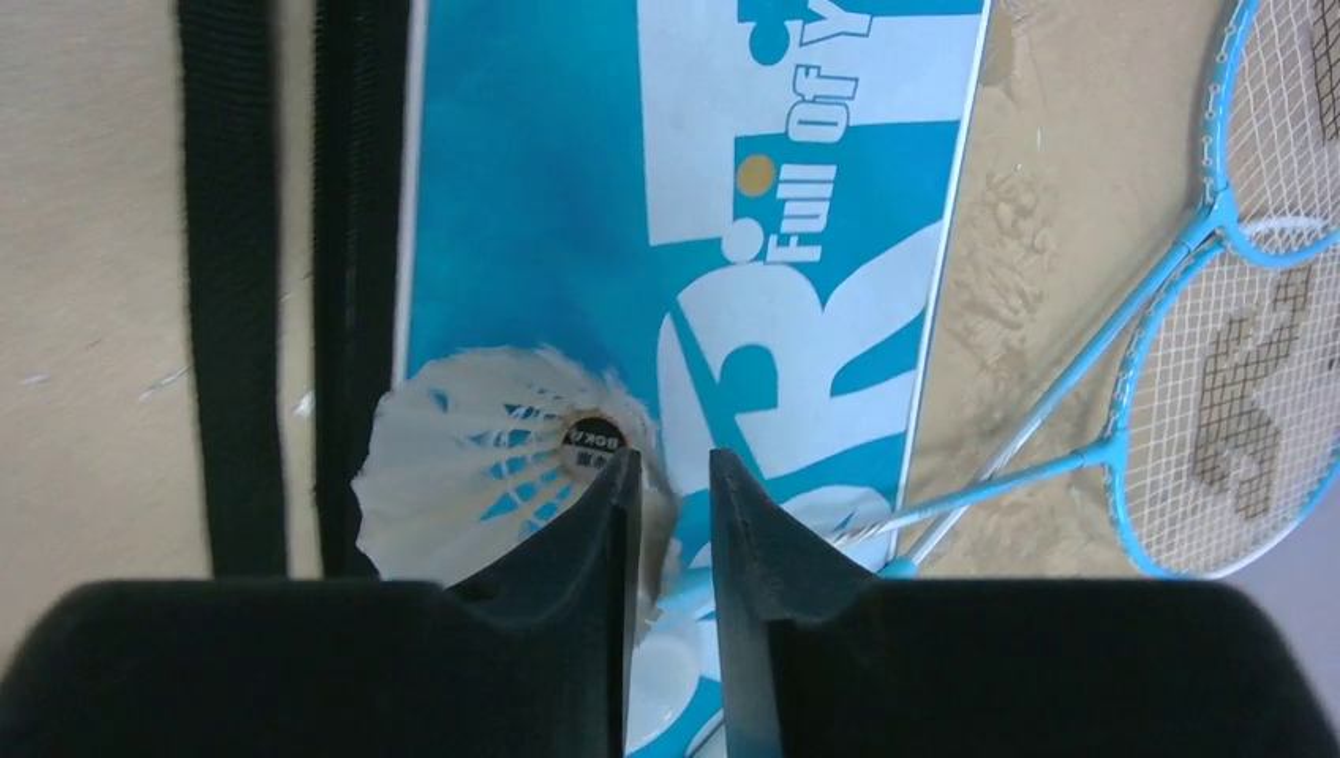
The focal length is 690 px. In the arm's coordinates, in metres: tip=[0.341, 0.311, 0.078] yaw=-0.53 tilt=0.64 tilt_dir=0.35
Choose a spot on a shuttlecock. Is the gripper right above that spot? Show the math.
Shuttlecock: pixel (500, 430)
Going straight down, the gripper lands at: (616, 396)
Gap right in the picture: about -0.031 m
Gap up in the picture: about -0.005 m
Picture right, in the arm's axes = (cos(yaw), sin(yaw)) = (cos(-0.53), sin(-0.53)) = (0.863, -0.506)
Picture up, in the arm's axes = (-sin(yaw), cos(yaw)) = (0.506, 0.863)
Move = gap right * picture right + gap up * picture up = -0.031 * (0.863, -0.506) + (-0.005) * (0.506, 0.863) = (-0.029, 0.011) m
New position = tip + move = (0.341, 0.311) + (-0.029, 0.011) = (0.312, 0.322) m
Distance to move = sqrt((-0.029)^2 + 0.011^2) = 0.031 m
Lined up (within 0.02 m)? 0.031 >= 0.02, so no
